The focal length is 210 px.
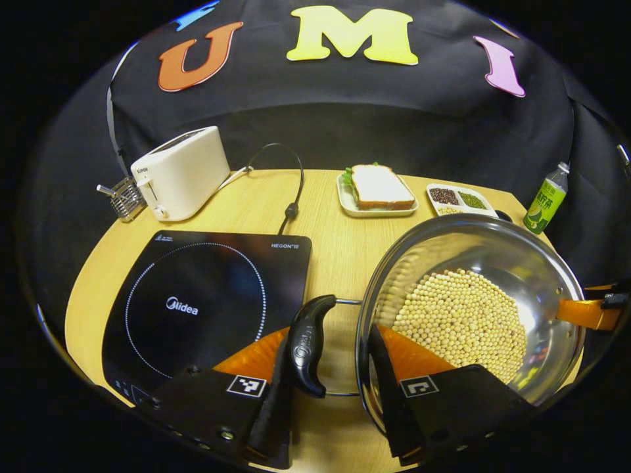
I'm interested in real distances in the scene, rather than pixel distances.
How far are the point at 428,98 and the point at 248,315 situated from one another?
0.643 metres

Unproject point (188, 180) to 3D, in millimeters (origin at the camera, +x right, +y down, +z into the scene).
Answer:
(-258, -125, 355)

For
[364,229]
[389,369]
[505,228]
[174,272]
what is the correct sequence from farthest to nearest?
[364,229] > [174,272] > [505,228] > [389,369]

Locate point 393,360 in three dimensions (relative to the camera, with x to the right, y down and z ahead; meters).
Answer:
(0.037, 0.071, 0.083)

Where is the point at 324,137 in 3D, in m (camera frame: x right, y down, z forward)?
(0.017, -0.302, 0.509)

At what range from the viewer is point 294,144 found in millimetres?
531

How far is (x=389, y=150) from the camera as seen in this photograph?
1.679 ft

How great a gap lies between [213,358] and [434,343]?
207mm

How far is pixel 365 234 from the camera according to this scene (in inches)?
13.09

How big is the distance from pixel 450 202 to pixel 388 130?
0.917 ft

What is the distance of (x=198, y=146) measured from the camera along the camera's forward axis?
355 mm

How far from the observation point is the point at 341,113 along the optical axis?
454mm

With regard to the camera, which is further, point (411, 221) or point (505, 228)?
point (411, 221)

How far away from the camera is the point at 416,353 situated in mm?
87

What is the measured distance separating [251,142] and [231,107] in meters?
0.145

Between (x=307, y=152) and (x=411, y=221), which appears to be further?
(x=307, y=152)

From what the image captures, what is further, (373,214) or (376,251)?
(373,214)

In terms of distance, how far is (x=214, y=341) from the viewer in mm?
160

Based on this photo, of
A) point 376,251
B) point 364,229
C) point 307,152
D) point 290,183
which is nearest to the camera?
point 376,251

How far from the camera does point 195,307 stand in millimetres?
188

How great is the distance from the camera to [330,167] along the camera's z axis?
57.3 centimetres

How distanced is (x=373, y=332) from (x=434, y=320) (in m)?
0.094

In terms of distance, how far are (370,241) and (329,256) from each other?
7.2cm
